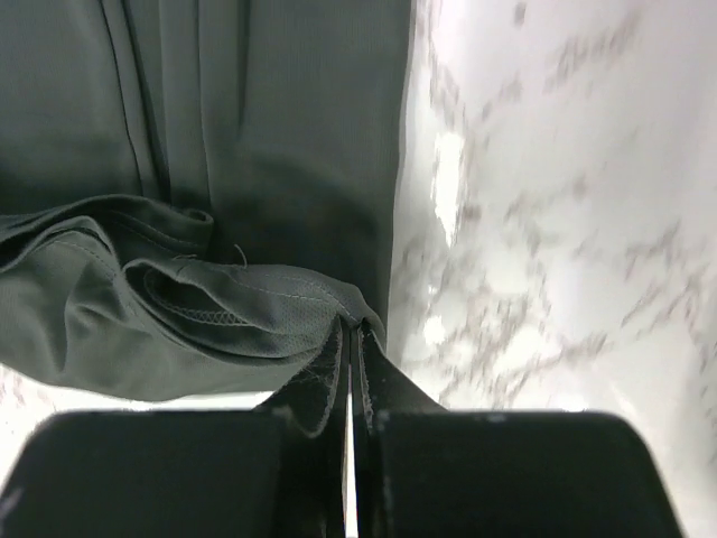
Question: For this image, determine the depth of pixel (x=587, y=318).
Answer: 8.5 inches, roughly.

Question: Is it pixel (x=307, y=350) or pixel (x=334, y=330) that's closer to the camera?
Answer: I'd say pixel (x=334, y=330).

Question: How far back from the lens is pixel (x=229, y=172)?
Answer: The camera is 7.6 inches from pixel (x=229, y=172).

Question: So how far away from us is pixel (x=64, y=73) in this picture?
Answer: Roughly 7.3 inches from the viewpoint.

